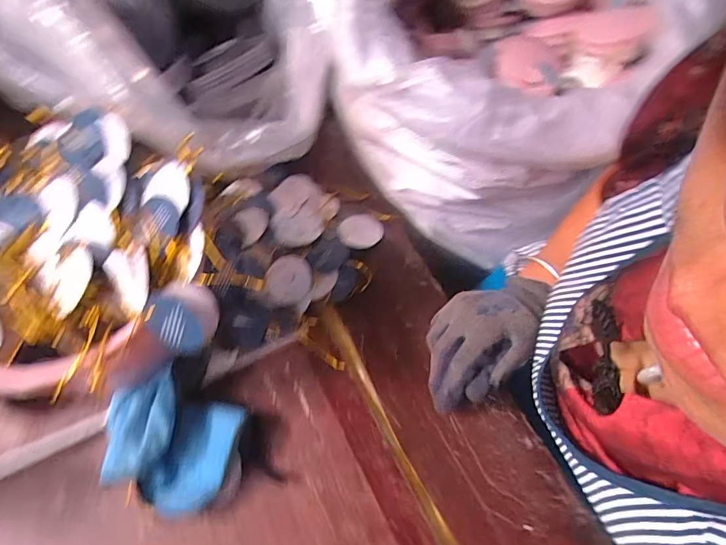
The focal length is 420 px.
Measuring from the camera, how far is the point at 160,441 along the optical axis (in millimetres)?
390

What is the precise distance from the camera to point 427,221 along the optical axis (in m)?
0.547

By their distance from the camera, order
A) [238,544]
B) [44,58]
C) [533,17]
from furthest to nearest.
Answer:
1. [533,17]
2. [44,58]
3. [238,544]

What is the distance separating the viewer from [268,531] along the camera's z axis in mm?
389

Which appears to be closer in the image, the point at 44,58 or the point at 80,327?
the point at 80,327

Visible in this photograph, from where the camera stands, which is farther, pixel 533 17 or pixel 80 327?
pixel 533 17

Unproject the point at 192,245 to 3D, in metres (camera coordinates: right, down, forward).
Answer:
(-0.136, -0.022, 0.339)

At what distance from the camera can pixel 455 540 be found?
38.4cm

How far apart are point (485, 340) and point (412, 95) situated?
241 mm

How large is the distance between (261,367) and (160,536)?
17.2 cm

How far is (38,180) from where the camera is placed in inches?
15.31

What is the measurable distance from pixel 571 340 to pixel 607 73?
1.193 feet

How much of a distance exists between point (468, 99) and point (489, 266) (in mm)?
277

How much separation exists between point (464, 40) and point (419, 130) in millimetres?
235

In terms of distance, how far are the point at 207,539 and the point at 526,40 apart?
65.1 centimetres

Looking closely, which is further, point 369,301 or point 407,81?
point 369,301

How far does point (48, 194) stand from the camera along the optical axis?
1.237ft

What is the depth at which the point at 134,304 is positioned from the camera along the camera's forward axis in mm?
340

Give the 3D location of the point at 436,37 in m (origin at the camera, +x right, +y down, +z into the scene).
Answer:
(0.087, -0.279, 0.503)

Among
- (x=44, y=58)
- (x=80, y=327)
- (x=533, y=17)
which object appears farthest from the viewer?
(x=533, y=17)

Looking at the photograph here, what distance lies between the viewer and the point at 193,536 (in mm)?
390

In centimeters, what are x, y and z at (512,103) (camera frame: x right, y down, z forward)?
(14.2, -16.1, 40.5)

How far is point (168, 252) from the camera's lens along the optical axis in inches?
13.03
